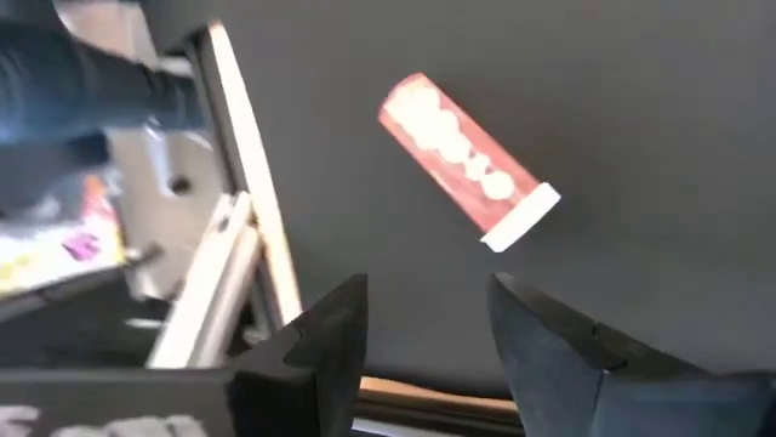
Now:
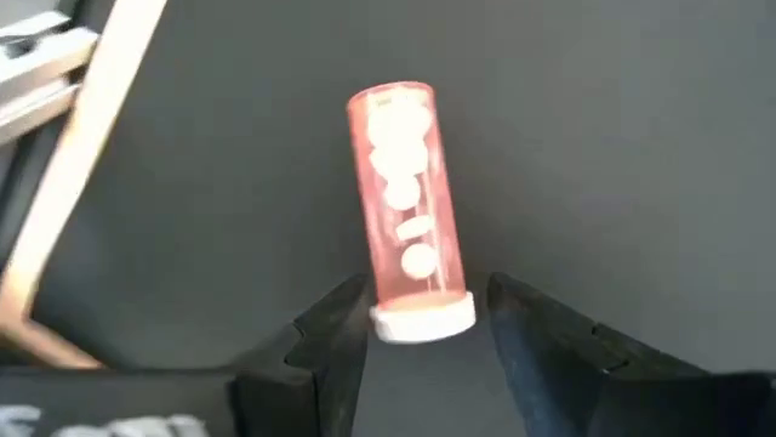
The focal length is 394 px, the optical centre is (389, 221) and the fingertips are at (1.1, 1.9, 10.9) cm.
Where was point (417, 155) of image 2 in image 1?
[446, 120]
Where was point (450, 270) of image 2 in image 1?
[518, 179]
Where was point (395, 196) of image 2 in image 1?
[452, 154]
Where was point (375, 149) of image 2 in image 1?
[414, 136]
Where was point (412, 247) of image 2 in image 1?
[486, 178]
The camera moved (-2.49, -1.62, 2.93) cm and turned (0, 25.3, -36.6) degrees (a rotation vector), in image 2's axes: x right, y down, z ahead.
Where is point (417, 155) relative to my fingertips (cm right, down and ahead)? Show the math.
In image 1: (446, 120)
Lens distortion: small
Without the rotation = (446, 120) rotated by (0, -25.3, 36.6) degrees = (331, 120)
Shift in x = 331 - 417 = -86 px
Pixels from centre = 331 - 389 = -58 px
Depth = (focal length * move right - pixels from centre * move ahead) / shift = (394 * (-2.49) - (-58) * 2.93) / (-86) = (-981.06 - (-169.94)) / (-86) = -811.12 / (-86) = 9.4 cm
Right of the camera = (x - centre x) * depth / focal length = (417 - 389) * 9.4 / 394 = 0.7 cm
Down from the camera = (y - centre y) * depth / focal length = (155 - 221) * 9.4 / 394 = -1.6 cm
Offset = (right, down, depth) - fingertips = (0.7, -1.6, 9.4) - (1.1, 1.9, 10.9) = (-0.4, -3.5, -1.5) cm
Between the fingers? no
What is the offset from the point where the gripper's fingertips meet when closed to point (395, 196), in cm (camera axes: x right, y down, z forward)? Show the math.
In image 1: (452, 154)
Lens distortion: small
Without the rotation = (452, 154) rotated by (0, -25.3, 36.6) degrees = (315, 150)
Shift in x = 315 - 395 = -80 px
Pixels from centre = 315 - 389 = -74 px
Depth = (focal length * move right - pixels from centre * move ahead) / shift = (394 * (-2.49) - (-74) * 2.93) / (-80) = (-981.06 - (-216.82)) / (-80) = -764.24 / (-80) = 9.6 cm
Right of the camera = (x - centre x) * depth / focal length = (395 - 389) * 9.6 / 394 = 0.1 cm
Down from the camera = (y - centre y) * depth / focal length = (196 - 221) * 9.6 / 394 = -0.6 cm
Offset = (right, down, depth) - fingertips = (0.1, -0.6, 9.6) - (1.1, 1.9, 10.9) = (-1.0, -2.5, -1.3) cm
Between the fingers? no
